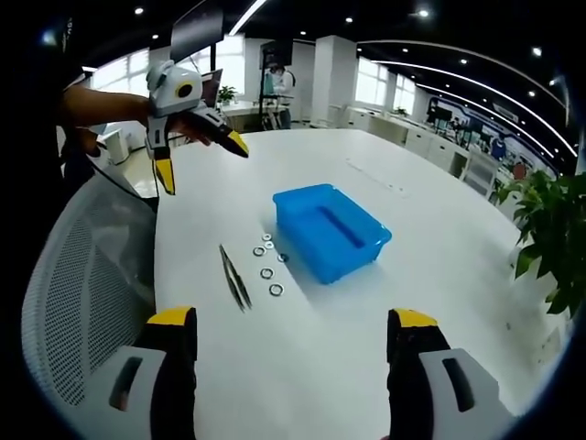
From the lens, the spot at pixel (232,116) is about 206.0 cm away.
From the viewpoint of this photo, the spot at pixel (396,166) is 66.0 cm away.
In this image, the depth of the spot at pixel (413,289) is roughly 24.4 cm.
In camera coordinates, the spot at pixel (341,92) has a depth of 362.1 cm.
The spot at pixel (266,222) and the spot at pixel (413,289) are 27.2 cm apart.
